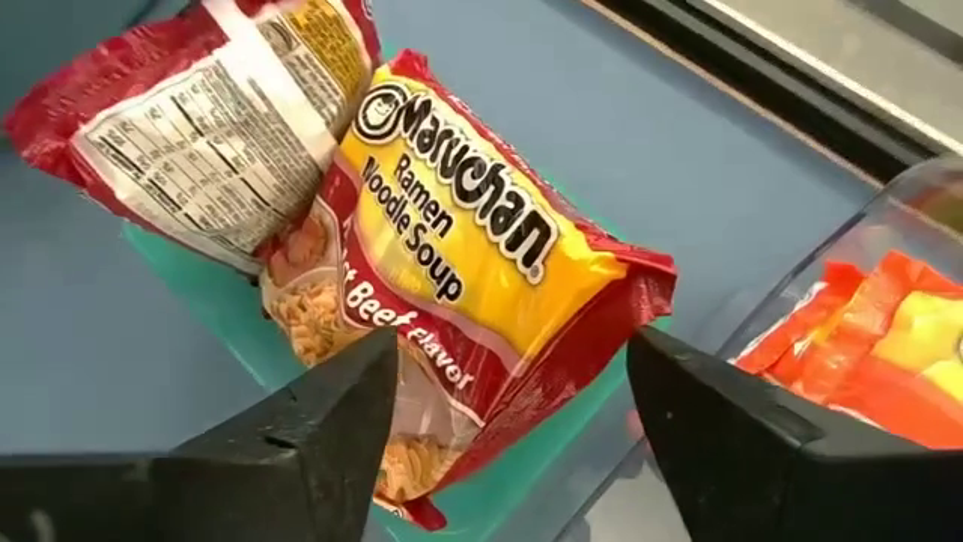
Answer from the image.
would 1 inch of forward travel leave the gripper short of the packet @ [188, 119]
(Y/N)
Y

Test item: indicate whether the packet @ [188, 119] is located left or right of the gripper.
left

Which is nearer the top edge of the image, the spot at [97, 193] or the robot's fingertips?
the spot at [97, 193]

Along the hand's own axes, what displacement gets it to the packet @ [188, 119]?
left 3.6 inches, up 1.9 inches, forward 1.9 inches

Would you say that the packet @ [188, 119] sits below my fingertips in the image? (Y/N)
N

